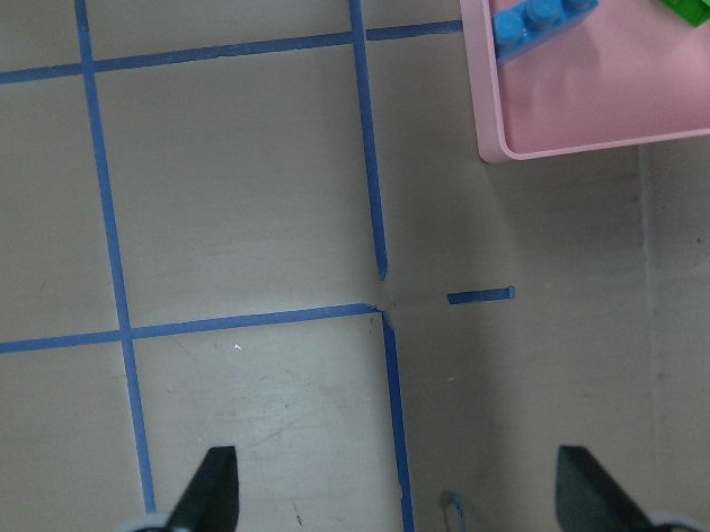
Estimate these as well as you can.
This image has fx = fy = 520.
> In terms of distance to the camera, which is greater: the spot at <313, 170> or the spot at <570, 478>? Tell me briefly.
It's the spot at <313, 170>.
> The spot at <344, 33> is how far from the camera? No need to be exact. Tell me briefly.
Somewhere near 46 centimeters.
> Please verify whether the lens is less than 20 centimeters from the spot at <188, 139>.
nope
> how far the spot at <427, 358> from the spot at <188, 139>
No need to be exact. Tell me briefly.
Around 29 centimeters.
> how about the spot at <427, 358>, is it farther than 100 centimeters from the camera
nope
